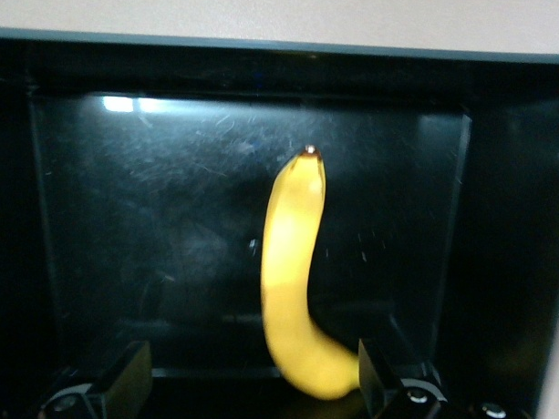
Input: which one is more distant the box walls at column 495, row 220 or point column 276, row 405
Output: Farther: point column 276, row 405
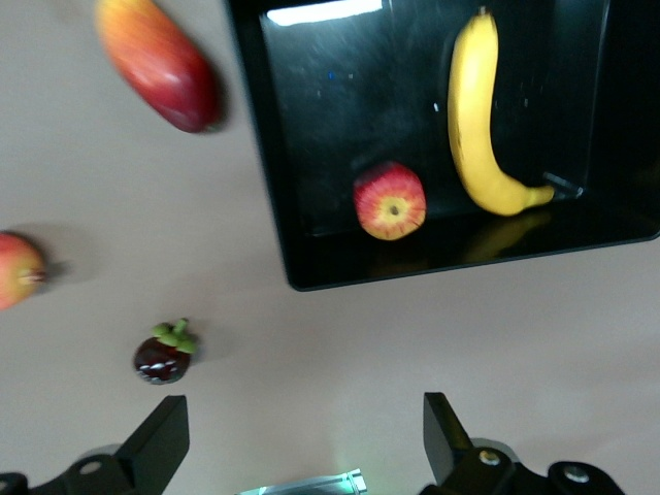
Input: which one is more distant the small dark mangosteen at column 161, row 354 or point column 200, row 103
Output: Farther: the small dark mangosteen at column 161, row 354
